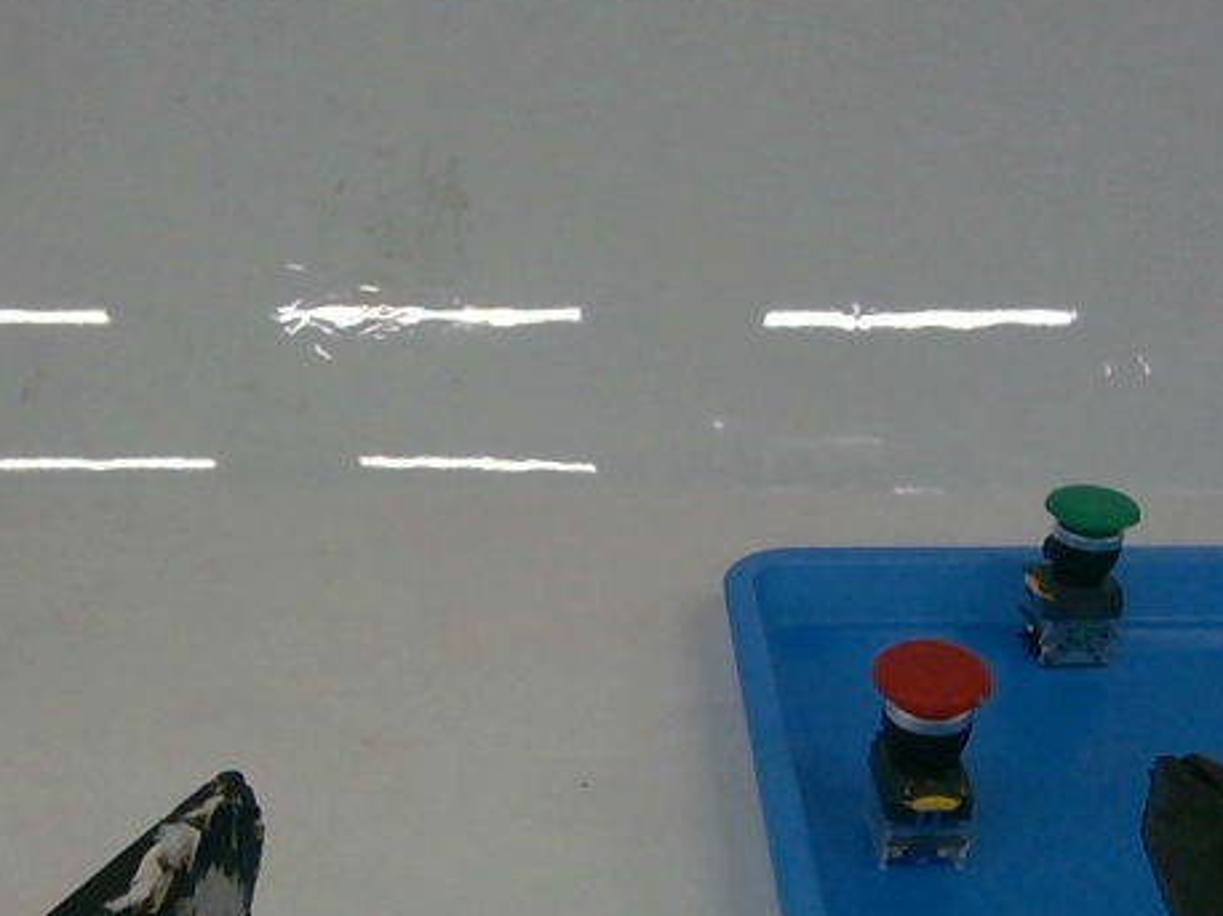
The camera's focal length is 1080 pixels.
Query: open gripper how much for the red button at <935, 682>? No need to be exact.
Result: Around 4 cm
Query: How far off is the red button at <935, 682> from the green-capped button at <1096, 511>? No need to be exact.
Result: Around 16 cm
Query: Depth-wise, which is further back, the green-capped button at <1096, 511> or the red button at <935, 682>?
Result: The green-capped button
